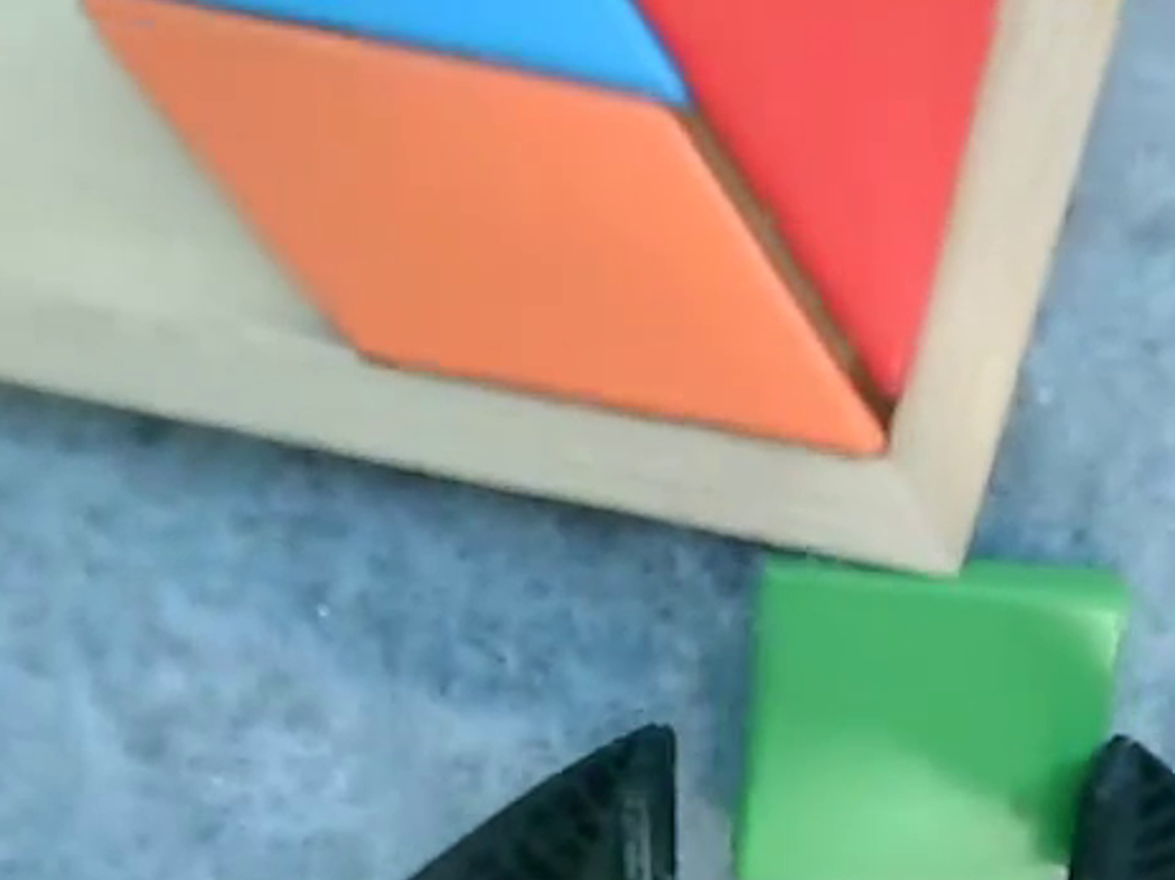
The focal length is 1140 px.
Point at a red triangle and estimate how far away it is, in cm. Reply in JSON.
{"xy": [830, 54], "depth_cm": 9.1}
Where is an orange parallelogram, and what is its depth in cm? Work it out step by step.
Position in the image: (497, 225)
Endpoints: (453, 373), (514, 72)
Apparent size = √((514 − 453)² + (373 − 72)²) = 307 px
True size ≈ 2.5 cm
Distance from the camera = focal length × true size / apparent size = 1140 × 2.5 / 307 = 9.3 cm
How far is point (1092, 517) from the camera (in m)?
0.113
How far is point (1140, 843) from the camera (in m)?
0.100
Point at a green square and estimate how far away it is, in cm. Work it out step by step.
Position in the image: (932, 713)
Endpoints: (751, 714), (1101, 742)
Apparent size = √((1101 − 751)² + (742 − 714)²) = 351 px
True size ≈ 3.4 cm
Distance from the camera = focal length × true size / apparent size = 1140 × 3.4 / 351 = 11.0 cm
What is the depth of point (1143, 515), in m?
0.113
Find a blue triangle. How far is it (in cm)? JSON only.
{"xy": [535, 3], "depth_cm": 9.0}
